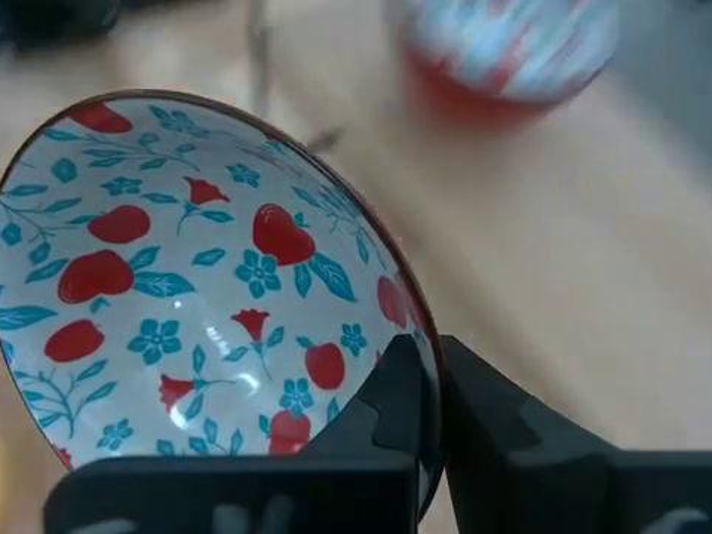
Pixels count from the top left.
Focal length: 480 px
How far off is the point at (484,149) from whoever took this picture?
1) 63.6cm 2) 32.8cm
2)
Tell me the distance from the viewpoint to the point at (68,229).
1) 5.8cm 2) 8.8cm 3) 13.3cm
3)
Between the point at (141,340) and the point at (236,177), how far is it?
1) 8.5cm 2) 6.0cm 3) 4.3cm 4) 3.0cm
2)
camera to the point at (570,218) distance pls
1) 8.6cm 2) 4.6cm 3) 16.1cm 4) 30.1cm
4)
which one is more distant the point at (141,340) or the point at (592,255)
1) the point at (141,340) 2) the point at (592,255)
2)
